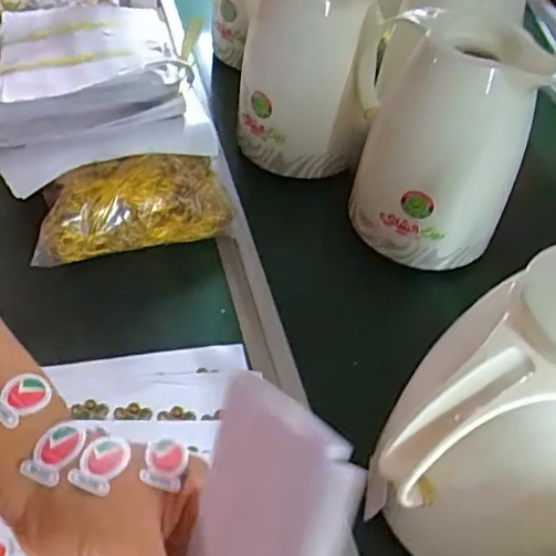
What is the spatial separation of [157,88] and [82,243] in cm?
18.1

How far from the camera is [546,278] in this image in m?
0.353

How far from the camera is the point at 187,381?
0.576 m

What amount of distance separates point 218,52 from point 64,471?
74.9 cm

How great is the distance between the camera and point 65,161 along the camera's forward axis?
2.027ft

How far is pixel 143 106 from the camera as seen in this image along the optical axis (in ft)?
2.115

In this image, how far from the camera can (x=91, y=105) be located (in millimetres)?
635

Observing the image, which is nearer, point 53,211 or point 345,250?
point 53,211

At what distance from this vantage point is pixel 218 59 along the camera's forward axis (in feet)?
2.950

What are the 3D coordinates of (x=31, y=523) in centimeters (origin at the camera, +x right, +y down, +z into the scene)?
(-10.3, 10.2, 26.2)

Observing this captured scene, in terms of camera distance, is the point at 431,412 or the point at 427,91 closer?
the point at 431,412

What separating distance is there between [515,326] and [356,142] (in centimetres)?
40.3

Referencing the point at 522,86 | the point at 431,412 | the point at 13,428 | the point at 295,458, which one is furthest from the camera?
the point at 522,86

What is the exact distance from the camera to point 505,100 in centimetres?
55.2

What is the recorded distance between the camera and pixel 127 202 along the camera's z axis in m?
0.615

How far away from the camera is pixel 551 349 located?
33.5cm

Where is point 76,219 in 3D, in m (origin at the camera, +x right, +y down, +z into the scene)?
(-0.196, -0.057, 0.599)

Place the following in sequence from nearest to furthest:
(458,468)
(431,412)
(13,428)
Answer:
(13,428) → (431,412) → (458,468)

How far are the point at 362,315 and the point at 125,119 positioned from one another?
0.400 metres

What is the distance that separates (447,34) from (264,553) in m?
0.480

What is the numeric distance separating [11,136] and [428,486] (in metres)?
0.497

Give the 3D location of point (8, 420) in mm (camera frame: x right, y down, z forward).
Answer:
(-118, 62, 272)

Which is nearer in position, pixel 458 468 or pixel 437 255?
pixel 458 468
